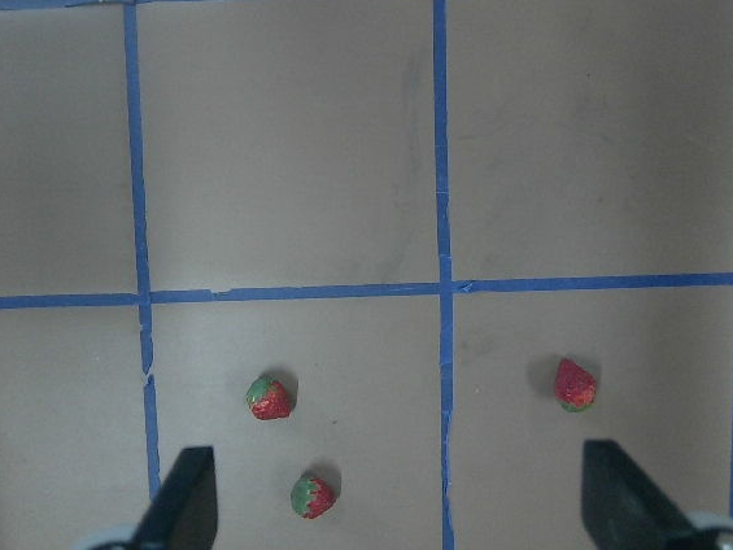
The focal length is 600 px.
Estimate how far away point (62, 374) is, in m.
0.49
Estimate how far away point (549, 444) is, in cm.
49.2
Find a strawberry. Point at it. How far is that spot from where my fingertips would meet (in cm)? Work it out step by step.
Where the fingertips would meet: pixel (395, 457), depth ≈ 16.0 cm
Strawberry: pixel (574, 382), depth ≈ 46.2 cm
Ahead = object depth − fingertip depth = 46.2 − 16.0 = 30.2 cm
Right of the fingertips ≈ 16.0 cm
Down from the fingertips ≈ 5.1 cm
Total distance = √(ahead² + right² + down²) = √(30.2² + 16.0² + 5.1²) = 34.6 cm
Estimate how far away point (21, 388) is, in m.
0.49
